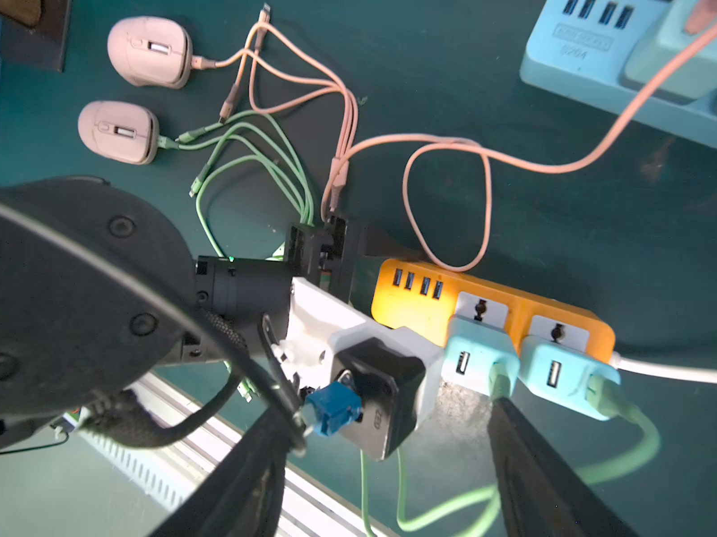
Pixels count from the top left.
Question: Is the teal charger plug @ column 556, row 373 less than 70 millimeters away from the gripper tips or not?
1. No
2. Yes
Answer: 1. No

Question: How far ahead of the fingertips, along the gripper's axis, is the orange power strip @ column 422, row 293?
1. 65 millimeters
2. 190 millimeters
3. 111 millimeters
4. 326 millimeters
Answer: 3. 111 millimeters

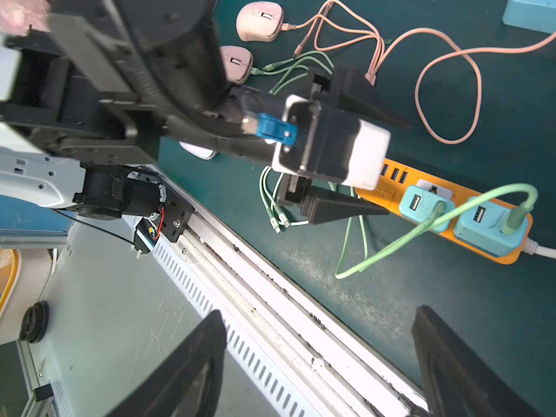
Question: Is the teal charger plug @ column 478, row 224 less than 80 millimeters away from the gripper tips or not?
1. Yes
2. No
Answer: 2. No

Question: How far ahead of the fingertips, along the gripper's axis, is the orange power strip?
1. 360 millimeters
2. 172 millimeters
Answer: 2. 172 millimeters

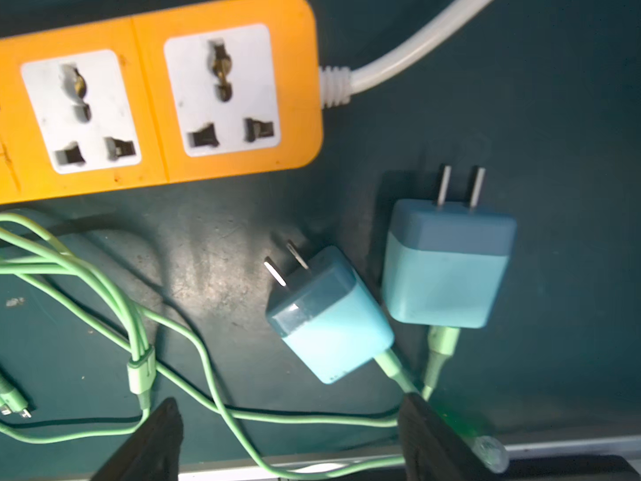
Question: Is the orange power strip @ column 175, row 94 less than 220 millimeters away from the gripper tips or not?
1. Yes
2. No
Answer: 1. Yes

